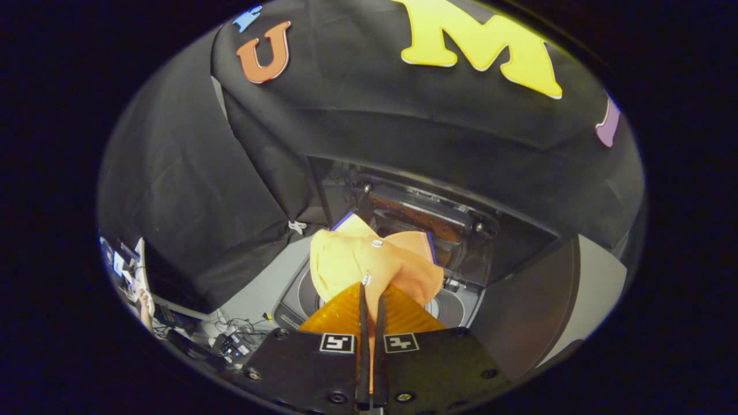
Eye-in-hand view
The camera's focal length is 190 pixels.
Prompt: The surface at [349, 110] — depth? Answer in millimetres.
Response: The depth is 460 mm.

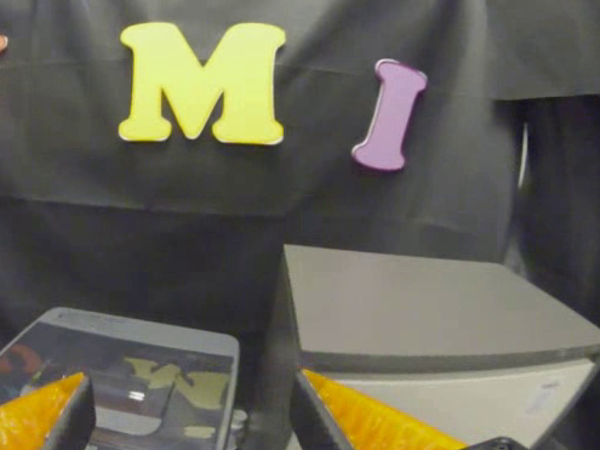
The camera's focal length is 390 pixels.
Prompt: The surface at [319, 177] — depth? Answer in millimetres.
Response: The depth is 398 mm.

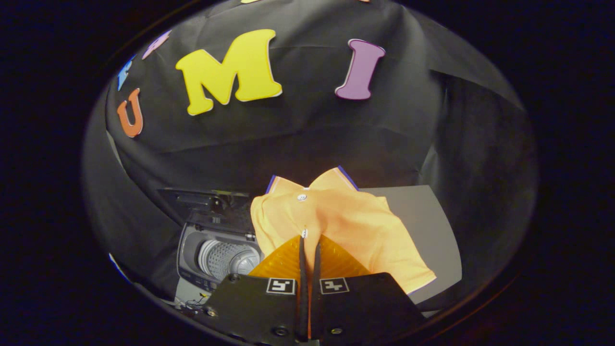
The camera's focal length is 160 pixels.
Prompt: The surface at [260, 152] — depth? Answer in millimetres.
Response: The depth is 600 mm.

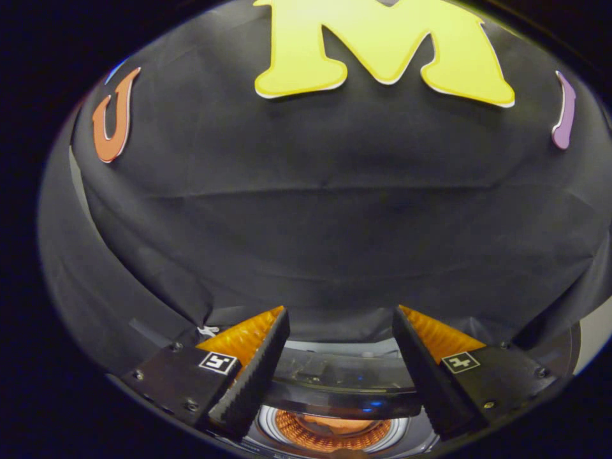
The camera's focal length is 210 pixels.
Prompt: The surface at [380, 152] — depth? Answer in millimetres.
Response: The depth is 259 mm.

